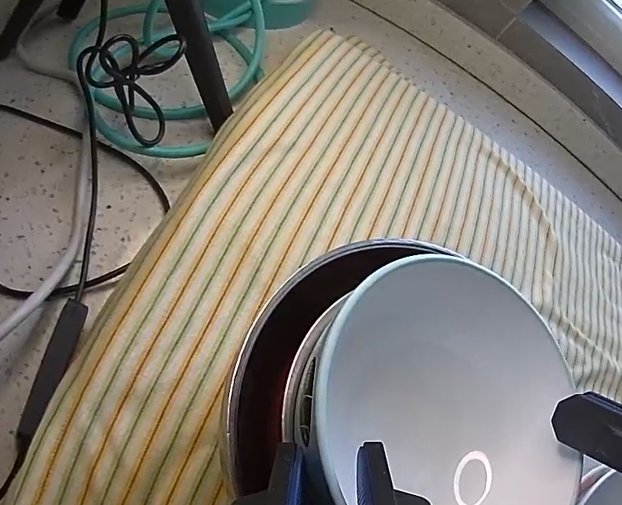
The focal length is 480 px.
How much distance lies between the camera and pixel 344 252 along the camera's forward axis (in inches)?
6.38

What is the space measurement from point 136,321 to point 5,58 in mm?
240

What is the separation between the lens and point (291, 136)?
10.81 inches

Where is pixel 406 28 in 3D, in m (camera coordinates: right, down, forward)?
(0.097, -0.242, 0.460)

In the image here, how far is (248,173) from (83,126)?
0.117 meters

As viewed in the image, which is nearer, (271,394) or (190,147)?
(271,394)

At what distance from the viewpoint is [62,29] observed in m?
0.303

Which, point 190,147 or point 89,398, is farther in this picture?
point 190,147

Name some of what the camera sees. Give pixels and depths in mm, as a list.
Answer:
- pale blue bowl (447, 385): 159 mm
- metal bowl (262, 361): 138 mm
- counter (7, 187): 233 mm

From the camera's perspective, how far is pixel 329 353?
4.69 inches

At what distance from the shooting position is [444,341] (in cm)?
15.9

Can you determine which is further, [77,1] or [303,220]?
[77,1]

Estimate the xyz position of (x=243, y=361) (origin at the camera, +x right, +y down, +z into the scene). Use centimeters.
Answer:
(-2.0, 3.2, 13.5)

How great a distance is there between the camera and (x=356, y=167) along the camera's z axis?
28.5 centimetres

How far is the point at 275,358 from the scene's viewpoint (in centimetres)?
14.0

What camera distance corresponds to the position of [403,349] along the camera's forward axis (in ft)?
0.499

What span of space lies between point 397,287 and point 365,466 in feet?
0.192
